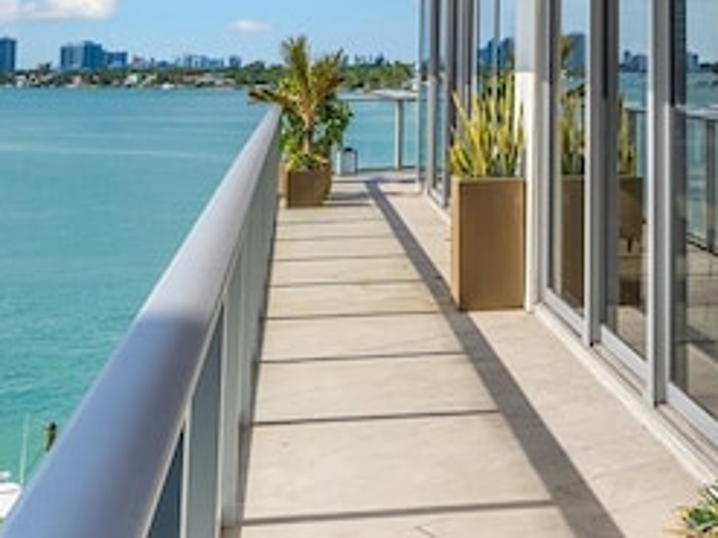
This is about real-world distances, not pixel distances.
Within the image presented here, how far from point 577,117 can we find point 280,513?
9.43 feet

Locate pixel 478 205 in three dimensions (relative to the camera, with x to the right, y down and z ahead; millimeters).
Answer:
(699, -375, 6002)

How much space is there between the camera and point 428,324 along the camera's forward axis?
19.2 ft

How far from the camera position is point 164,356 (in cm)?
127

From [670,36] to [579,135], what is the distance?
145 centimetres

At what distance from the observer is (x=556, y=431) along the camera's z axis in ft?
13.5

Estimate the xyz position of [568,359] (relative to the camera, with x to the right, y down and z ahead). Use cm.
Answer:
(103, 44, 511)

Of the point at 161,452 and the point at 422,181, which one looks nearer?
the point at 161,452

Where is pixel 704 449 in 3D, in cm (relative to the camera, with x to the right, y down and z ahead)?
(122, 63, 366)

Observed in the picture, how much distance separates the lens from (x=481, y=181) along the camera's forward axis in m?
5.96

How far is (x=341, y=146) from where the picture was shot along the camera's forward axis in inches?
486

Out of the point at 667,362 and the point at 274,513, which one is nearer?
the point at 274,513

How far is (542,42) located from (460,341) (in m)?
1.83

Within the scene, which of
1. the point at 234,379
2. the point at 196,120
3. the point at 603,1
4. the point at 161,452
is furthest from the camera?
the point at 196,120

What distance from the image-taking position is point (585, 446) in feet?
13.0

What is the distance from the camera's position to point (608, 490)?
3.53 meters

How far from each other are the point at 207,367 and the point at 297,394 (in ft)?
7.62

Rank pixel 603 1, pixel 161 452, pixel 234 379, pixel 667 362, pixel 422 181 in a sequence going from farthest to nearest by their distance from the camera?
1. pixel 422 181
2. pixel 603 1
3. pixel 667 362
4. pixel 234 379
5. pixel 161 452

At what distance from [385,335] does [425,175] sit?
6.10 meters

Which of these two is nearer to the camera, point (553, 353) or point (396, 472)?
point (396, 472)

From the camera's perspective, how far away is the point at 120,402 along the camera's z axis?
3.50ft

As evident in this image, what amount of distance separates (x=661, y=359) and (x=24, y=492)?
3.62m

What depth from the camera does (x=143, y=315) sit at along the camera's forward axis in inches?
57.0
